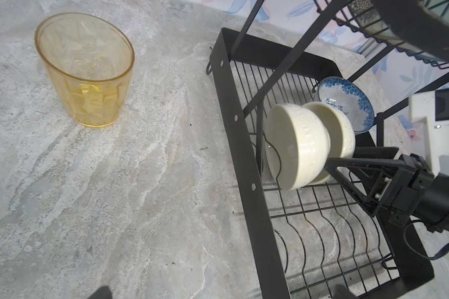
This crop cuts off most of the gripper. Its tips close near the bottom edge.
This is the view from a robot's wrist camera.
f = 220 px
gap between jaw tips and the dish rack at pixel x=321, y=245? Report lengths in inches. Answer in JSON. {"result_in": 12.3}
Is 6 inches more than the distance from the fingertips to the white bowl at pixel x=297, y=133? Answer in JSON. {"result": false}
